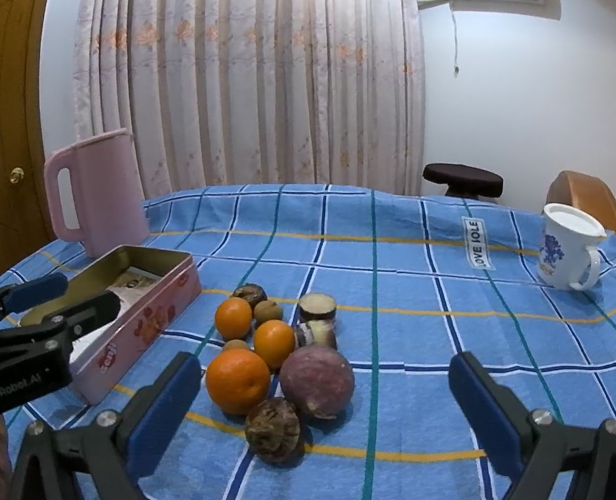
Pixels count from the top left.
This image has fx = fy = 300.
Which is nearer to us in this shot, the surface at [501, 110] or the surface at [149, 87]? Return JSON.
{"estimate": "surface at [149, 87]"}
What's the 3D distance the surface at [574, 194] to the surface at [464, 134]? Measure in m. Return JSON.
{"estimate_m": 1.49}
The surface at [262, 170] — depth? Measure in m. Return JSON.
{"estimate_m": 1.42}
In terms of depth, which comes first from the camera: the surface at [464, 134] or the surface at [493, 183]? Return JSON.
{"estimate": "surface at [493, 183]"}
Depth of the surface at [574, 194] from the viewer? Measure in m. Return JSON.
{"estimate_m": 0.88}
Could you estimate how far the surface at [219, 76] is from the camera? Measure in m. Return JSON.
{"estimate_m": 1.09}
